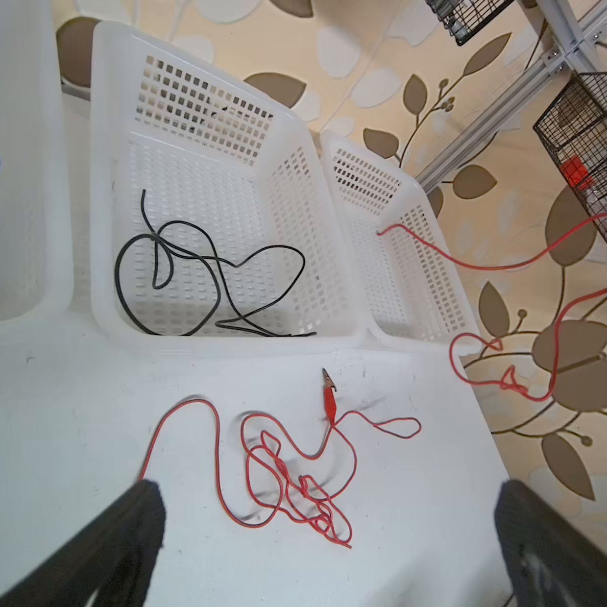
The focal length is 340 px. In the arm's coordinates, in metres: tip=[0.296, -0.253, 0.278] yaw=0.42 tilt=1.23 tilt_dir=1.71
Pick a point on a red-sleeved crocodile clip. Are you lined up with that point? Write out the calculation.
Red-sleeved crocodile clip: at (330, 386)
Going straight down, the gripper lands at: (110, 561)
Error right in the picture ≈ 0.193 m
Error up in the picture ≈ 0.181 m
Picture right, in the arm's axes = (cos(yaw), sin(yaw)) = (cos(0.42), sin(0.42)) = (0.913, 0.408)
Picture up, in the arm's axes = (-sin(yaw), cos(yaw)) = (-0.408, 0.913)
Move = error right · picture right + error up · picture up = 0.193 · (0.913, 0.408) + 0.181 · (-0.408, 0.913) = (0.102, 0.244) m
New position = tip + move = (0.296, -0.253) + (0.102, 0.244) = (0.398, -0.009) m
Length of the move = √(0.102² + 0.244²) = 0.264 m
Lined up (within 0.02 m)? 0.264 ≥ 0.02, so no
